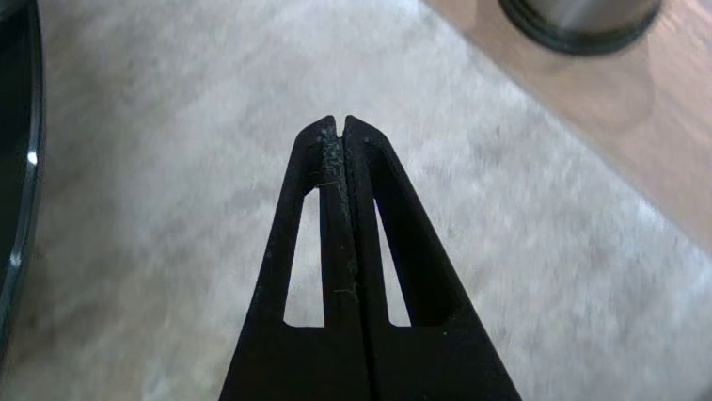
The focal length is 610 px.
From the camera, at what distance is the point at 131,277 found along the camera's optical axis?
714mm

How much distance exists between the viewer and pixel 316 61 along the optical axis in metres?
0.839

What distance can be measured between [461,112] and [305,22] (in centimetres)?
25.2

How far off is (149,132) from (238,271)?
22.5 centimetres

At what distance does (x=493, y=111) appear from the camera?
2.740ft

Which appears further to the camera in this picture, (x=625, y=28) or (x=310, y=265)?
(x=625, y=28)

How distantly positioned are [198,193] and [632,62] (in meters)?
0.616

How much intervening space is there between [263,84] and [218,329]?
13.01 inches

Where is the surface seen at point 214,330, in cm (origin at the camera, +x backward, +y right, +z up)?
(-70.2, -16.5, -15.1)

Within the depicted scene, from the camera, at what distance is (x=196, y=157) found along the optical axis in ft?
2.544

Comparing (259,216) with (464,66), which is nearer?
(259,216)

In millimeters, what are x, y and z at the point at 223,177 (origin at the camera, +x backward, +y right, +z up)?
(-768, -171, 29)

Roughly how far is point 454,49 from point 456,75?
4.2 cm

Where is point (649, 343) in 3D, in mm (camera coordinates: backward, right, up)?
(-749, 333, -163)

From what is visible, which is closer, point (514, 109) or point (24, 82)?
point (24, 82)

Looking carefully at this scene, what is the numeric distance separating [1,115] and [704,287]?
776mm

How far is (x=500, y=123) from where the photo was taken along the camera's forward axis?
82.9 cm

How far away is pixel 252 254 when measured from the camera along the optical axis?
740mm

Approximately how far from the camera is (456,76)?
0.848 m

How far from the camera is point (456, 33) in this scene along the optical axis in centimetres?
87.1

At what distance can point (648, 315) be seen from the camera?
76.0 cm

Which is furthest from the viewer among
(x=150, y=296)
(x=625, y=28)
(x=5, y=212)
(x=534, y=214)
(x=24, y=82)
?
(x=625, y=28)

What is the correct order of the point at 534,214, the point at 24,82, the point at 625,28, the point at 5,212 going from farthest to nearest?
the point at 625,28, the point at 534,214, the point at 24,82, the point at 5,212
